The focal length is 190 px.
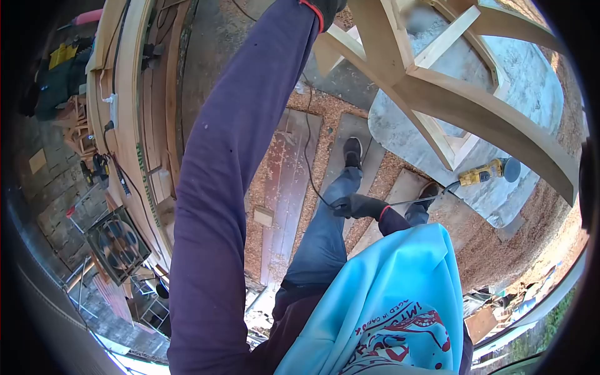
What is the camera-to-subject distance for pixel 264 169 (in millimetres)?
1325

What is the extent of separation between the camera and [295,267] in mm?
562

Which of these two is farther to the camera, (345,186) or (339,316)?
(345,186)

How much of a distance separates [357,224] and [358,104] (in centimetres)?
82.0

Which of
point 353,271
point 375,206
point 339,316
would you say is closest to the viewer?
point 339,316

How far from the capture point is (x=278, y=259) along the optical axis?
1821mm

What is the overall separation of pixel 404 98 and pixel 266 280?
2356mm

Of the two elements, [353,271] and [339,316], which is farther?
[353,271]

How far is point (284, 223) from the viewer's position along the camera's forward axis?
5.047ft

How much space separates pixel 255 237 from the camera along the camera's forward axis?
1775 mm

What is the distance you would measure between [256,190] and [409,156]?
1.112 meters

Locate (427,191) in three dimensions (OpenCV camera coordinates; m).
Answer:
(0.750, 0.038, 0.960)

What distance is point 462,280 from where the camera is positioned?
43.78 inches

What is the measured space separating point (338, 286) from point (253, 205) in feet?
4.600

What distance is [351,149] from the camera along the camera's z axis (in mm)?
1046

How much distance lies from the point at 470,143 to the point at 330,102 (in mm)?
764

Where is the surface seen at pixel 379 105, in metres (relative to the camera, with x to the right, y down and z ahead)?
(0.268, -0.270, 0.579)

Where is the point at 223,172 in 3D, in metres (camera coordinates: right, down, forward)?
(-0.067, -0.011, 0.156)

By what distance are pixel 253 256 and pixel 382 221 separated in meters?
1.777

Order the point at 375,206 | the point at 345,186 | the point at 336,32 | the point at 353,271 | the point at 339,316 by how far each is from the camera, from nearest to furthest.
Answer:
the point at 339,316
the point at 353,271
the point at 336,32
the point at 375,206
the point at 345,186

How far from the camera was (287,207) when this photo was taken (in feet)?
4.646

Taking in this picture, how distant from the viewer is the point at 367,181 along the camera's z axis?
1126mm
